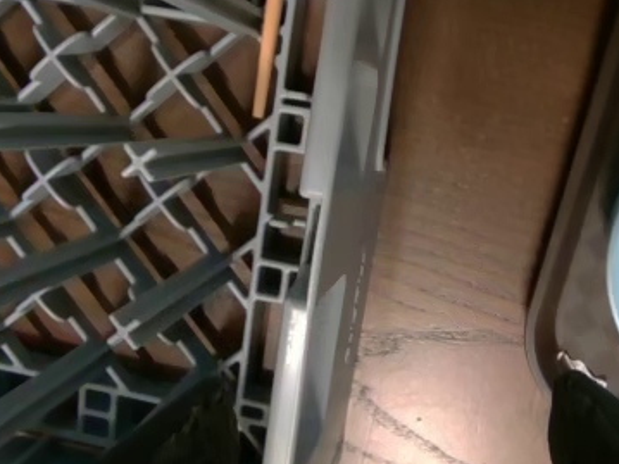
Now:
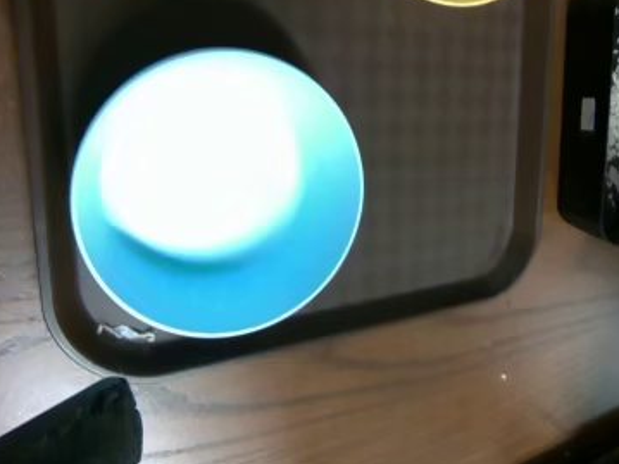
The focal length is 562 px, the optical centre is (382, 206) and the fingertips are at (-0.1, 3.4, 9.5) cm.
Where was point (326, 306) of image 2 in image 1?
out of view
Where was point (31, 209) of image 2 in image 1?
[551, 219]
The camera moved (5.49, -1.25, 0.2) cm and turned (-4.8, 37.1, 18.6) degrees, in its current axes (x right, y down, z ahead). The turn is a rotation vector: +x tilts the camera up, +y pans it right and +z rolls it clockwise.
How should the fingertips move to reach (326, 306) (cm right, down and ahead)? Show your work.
Match in image 1: out of view, so can't triangulate
Depth by eye: about 31.9 cm
Right of the camera = (x - centre x) * depth / focal length = (326 - 382) * 31.9 / 562 = -3.2 cm
Down from the camera = (y - centre y) * depth / focal length = (306 - 206) * 31.9 / 562 = 5.7 cm
Offset = (right, down, depth) - fingertips = (-3.2, 5.7, 31.9) - (-0.1, 3.4, 9.5) = (-3.1, 2.3, 22.4) cm
Is that point where the fingertips would close? no
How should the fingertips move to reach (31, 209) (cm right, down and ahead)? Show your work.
Match in image 1: (551, 219)
Lens distortion: small
Without the rotation = (551, 219) rotated by (4.8, -37.1, -18.6) degrees = (167, 177)
Parallax in x = 167 - 31 = 136 px
Pixels from centre = 167 - 382 = -215 px
Depth = (focal length * move right - pixels from centre * move ahead) / parallax = (562 * 5.49 - (-215) * 0.2) / 136 = (3085.38 - (-43)) / 136 = 3128.38 / 136 = 23.0 cm
Right of the camera = (x - centre x) * depth / focal length = (31 - 382) * 23.0 / 562 = -14.4 cm
Down from the camera = (y - centre y) * depth / focal length = (209 - 206) * 23.0 / 562 = 0.1 cm
Offset = (right, down, depth) - fingertips = (-14.4, 0.1, 23.0) - (-0.1, 3.4, 9.5) = (-14.3, -3.3, 13.5) cm
Is that point where the fingertips would close? no
